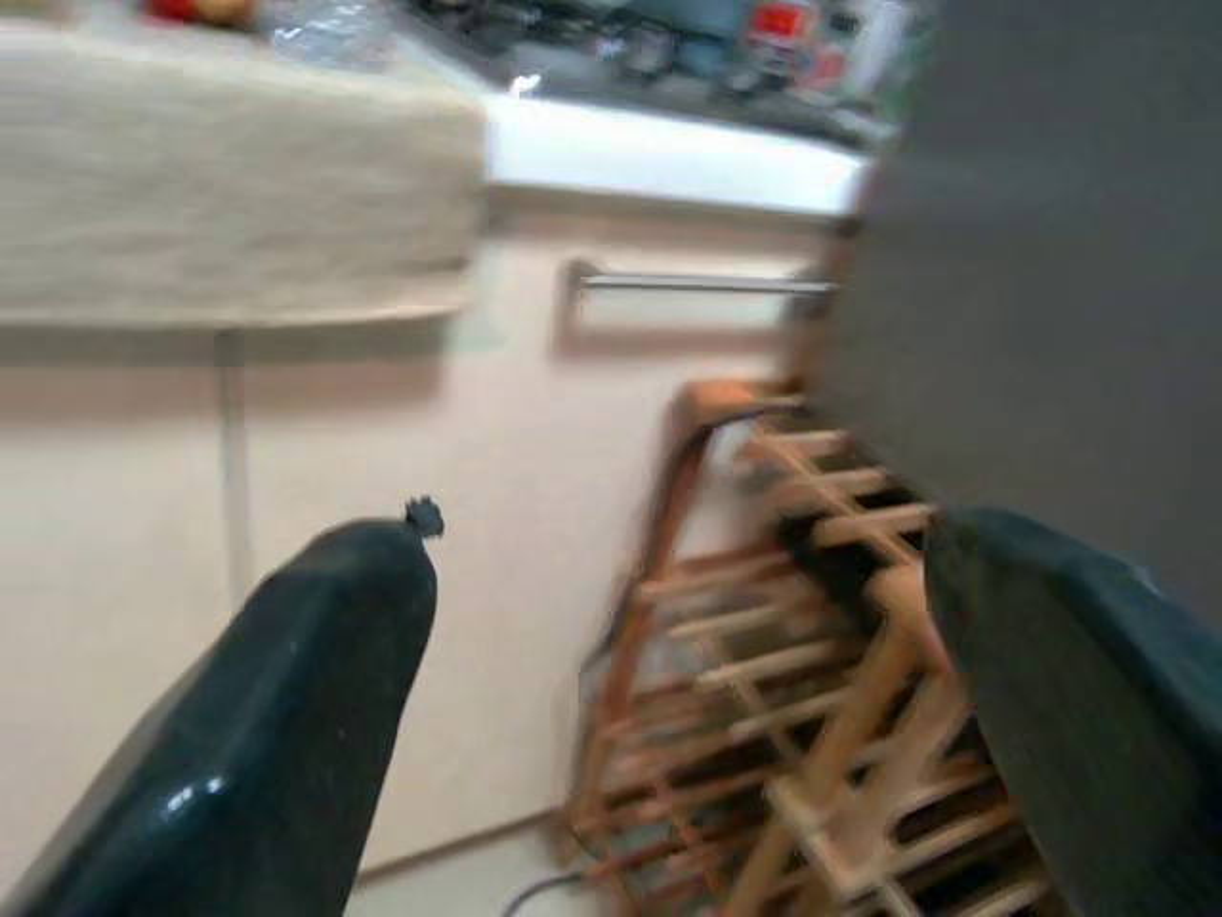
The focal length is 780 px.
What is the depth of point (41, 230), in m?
0.319
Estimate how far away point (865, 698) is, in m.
0.431
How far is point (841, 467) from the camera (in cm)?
51.7
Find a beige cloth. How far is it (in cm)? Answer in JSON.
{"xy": [197, 180], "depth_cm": 33.4}
